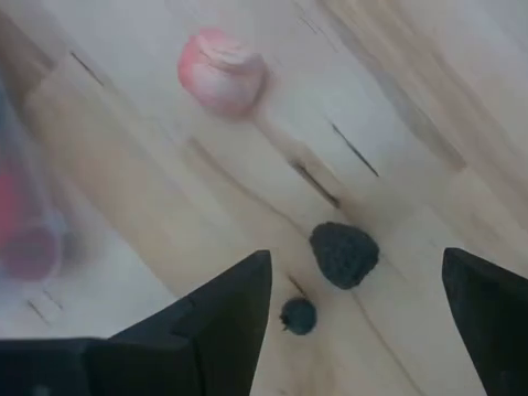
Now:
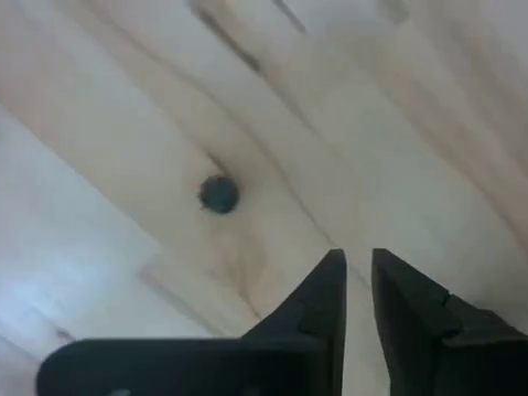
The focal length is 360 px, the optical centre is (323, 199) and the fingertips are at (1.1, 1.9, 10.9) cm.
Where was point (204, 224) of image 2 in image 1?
[284, 344]
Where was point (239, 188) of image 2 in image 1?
[317, 308]
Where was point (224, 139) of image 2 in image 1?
[302, 262]
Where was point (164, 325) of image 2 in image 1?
out of view
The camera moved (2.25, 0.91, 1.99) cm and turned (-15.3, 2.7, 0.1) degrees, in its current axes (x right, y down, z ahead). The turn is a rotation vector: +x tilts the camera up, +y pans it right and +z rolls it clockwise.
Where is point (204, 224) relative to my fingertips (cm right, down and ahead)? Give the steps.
Match in image 1: (284, 344)
Lens distortion: small
Corrected for the turn = (284, 344) rotated by (15.3, -2.7, -0.1) degrees = (270, 241)
Shift in x = 270 − 204 = 66 px
Pixels from centre = 270 − 323 = -53 px
Depth = (focal length × move right − pixels from centre × move ahead) / shift = (360 × 2.25 − (-53) × 1.99) / 66 = (810 − (-105.47)) / 66 = 915.47 / 66 = 13.9 cm
Right of the camera = (x − centre x) × depth / focal length = (204 − 323) × 13.9 / 360 = -4.6 cm
Down from the camera = (y − centre y) × depth / focal length = (224 − 199) × 13.9 / 360 = 1.0 cm
Offset = (right, down, depth) − fingertips = (-4.6, 1.0, 13.9) − (1.1, 1.9, 10.9) = (-5.7, -0.9, 3.0) cm
Between the fingers? no
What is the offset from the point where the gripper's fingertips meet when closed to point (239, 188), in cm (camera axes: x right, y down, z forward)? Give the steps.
Match in image 1: (317, 308)
Lens distortion: small
Corrected for the turn = (317, 308) rotated by (15.3, -2.7, -0.1) degrees = (301, 209)
Shift in x = 301 − 239 = 62 px
Pixels from centre = 301 − 323 = -22 px
Depth = (focal length × move right − pixels from centre × move ahead) / shift = (360 × 2.25 − (-22) × 1.99) / 62 = (810 − (-43.78)) / 62 = 853.78 / 62 = 13.8 cm
Right of the camera = (x − centre x) × depth / focal length = (239 − 323) × 13.8 / 360 = -3.2 cm
Down from the camera = (y − centre y) × depth / focal length = (188 − 199) × 13.8 / 360 = -0.4 cm
Offset = (right, down, depth) − fingertips = (-3.2, -0.4, 13.8) − (1.1, 1.9, 10.9) = (-4.3, -2.3, 2.9) cm
Between the fingers? no
